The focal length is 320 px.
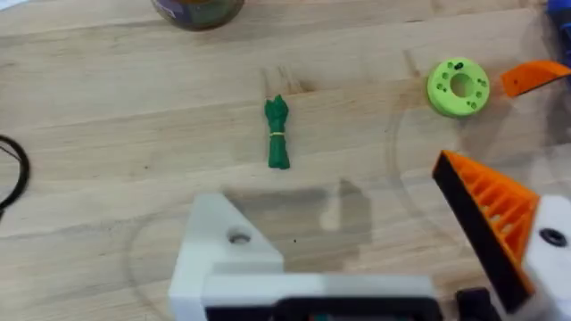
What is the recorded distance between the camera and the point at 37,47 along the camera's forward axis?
0.48 metres

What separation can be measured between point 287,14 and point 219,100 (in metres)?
0.18

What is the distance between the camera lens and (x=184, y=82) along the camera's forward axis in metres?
0.49

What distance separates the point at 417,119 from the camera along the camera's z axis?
1.660 feet

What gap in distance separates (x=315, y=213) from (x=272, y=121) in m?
0.14

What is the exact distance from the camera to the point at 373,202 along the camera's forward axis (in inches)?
18.55

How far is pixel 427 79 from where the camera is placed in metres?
0.52

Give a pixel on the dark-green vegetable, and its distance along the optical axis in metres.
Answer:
(277, 134), 0.455 metres

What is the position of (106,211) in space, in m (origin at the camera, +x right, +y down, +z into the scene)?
(-0.236, 0.064, 0.436)

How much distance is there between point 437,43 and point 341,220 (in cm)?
34.0

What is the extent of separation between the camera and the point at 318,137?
48.6cm

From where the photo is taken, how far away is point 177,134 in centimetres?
46.8

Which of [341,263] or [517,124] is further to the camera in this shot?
[517,124]

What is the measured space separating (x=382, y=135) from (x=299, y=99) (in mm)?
138

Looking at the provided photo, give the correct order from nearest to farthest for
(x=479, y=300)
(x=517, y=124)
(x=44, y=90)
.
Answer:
(x=479, y=300) < (x=44, y=90) < (x=517, y=124)

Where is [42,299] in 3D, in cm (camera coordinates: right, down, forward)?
(-30.0, 16.9, 40.6)

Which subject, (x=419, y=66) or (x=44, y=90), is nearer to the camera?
(x=44, y=90)

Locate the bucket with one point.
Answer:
(198,11)

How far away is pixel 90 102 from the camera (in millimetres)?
468
